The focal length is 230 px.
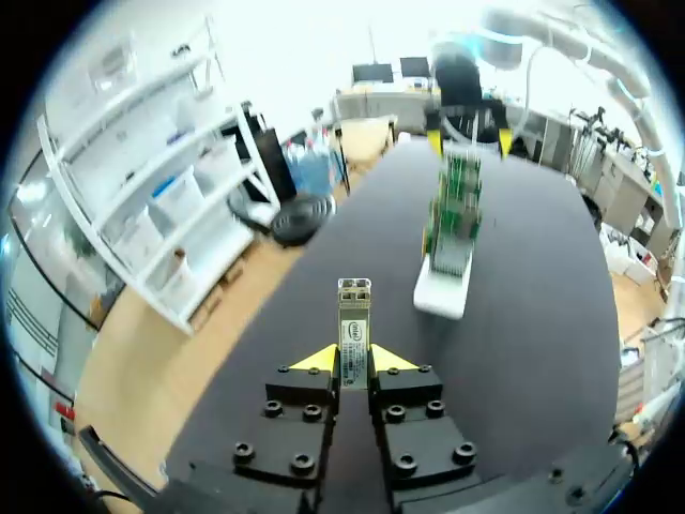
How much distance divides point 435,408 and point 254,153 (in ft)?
5.383

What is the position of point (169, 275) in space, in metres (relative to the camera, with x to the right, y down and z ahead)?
(-1.135, 0.085, 1.053)

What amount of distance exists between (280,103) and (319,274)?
2.349m

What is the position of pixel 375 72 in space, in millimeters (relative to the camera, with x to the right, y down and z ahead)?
(306, -2609, 2274)

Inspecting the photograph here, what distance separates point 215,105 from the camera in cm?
90.8

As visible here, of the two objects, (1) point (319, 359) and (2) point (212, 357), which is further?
(2) point (212, 357)

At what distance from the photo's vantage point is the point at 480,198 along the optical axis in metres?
0.461

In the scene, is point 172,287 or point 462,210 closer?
point 462,210

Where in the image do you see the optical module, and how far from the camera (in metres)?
(354, 322), 0.103 metres

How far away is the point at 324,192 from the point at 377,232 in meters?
1.686

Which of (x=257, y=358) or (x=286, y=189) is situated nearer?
(x=257, y=358)

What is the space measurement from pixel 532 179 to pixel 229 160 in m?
1.537

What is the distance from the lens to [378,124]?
1319mm

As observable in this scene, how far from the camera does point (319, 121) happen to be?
7.443ft

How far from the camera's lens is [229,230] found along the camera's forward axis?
1.596 m

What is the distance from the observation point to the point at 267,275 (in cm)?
145.6

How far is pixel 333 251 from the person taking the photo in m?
0.425

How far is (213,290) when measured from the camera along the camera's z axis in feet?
4.484
